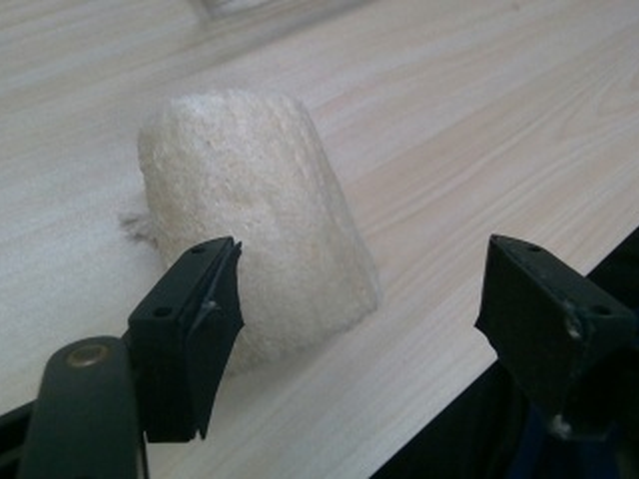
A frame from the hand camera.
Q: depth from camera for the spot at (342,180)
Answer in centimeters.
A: around 19.8 centimeters
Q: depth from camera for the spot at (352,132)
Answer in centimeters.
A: around 20.4 centimeters
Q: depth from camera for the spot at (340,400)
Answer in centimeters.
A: around 18.2 centimeters
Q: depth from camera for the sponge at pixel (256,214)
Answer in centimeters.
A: around 12.0 centimeters
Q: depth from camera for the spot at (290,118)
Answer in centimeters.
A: around 12.9 centimeters
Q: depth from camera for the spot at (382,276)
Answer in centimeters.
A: around 19.8 centimeters
